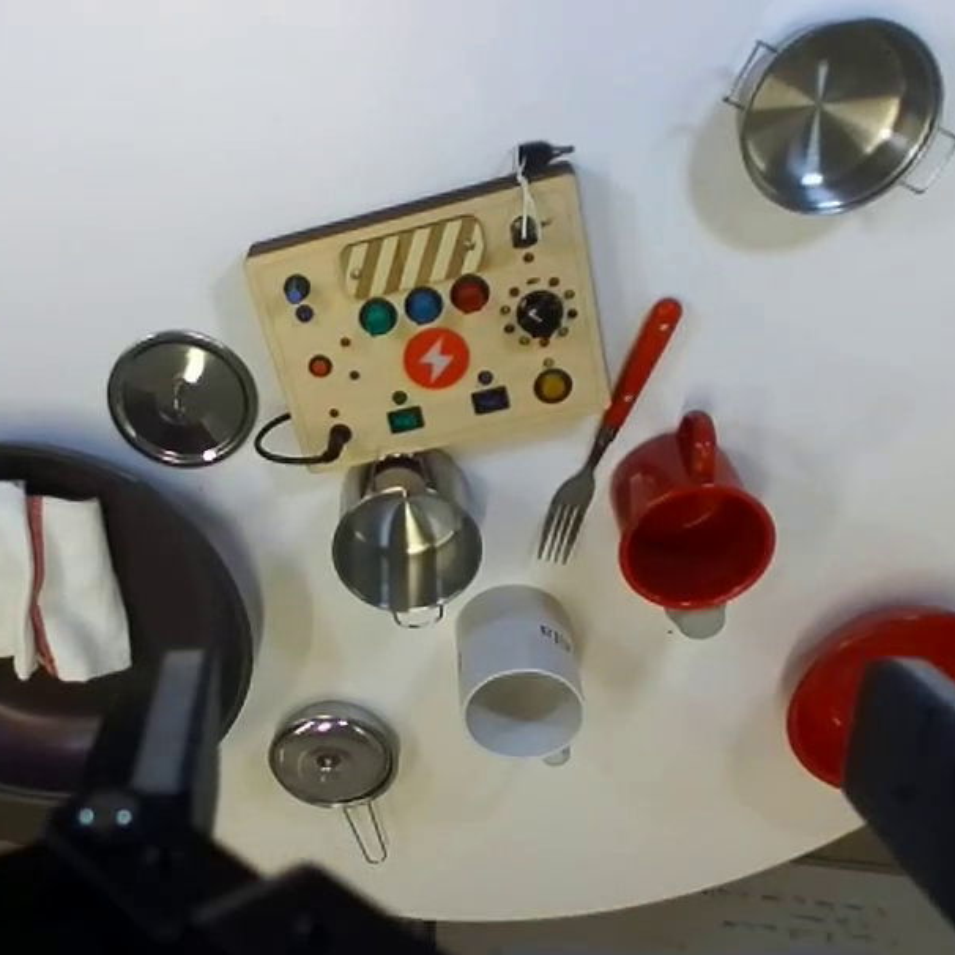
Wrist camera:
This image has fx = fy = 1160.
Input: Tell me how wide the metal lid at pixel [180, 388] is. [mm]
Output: Around 99 millimeters across.
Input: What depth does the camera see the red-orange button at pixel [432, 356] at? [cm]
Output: Approximately 69.3 centimeters.
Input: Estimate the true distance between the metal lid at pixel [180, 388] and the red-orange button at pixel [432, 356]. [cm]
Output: Best guess: 17.3 centimeters.
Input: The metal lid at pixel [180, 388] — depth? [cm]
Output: I'd estimate 76.0 centimeters.
